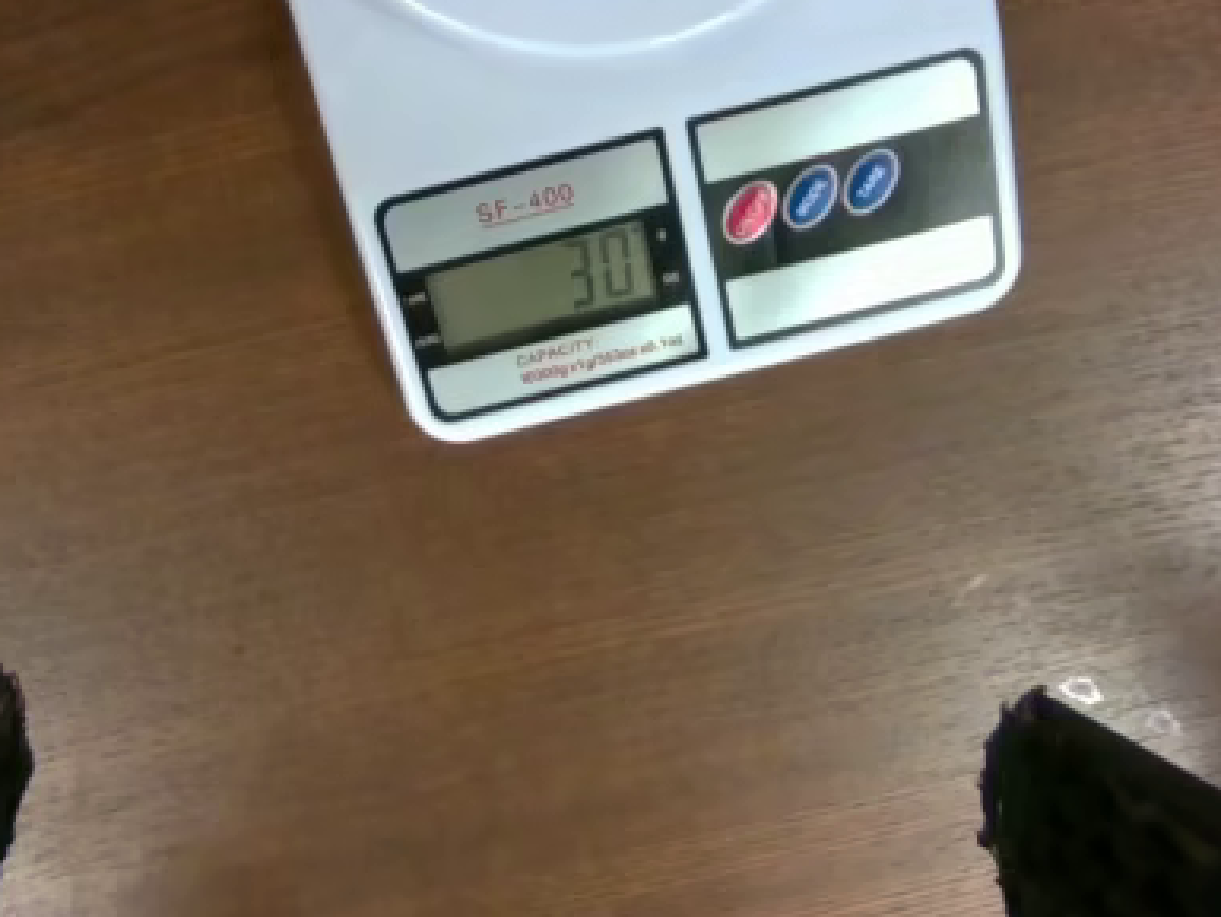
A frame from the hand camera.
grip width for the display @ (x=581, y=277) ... 1.9 cm
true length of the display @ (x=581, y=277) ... 5.1 cm
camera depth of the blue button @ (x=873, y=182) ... 23.9 cm
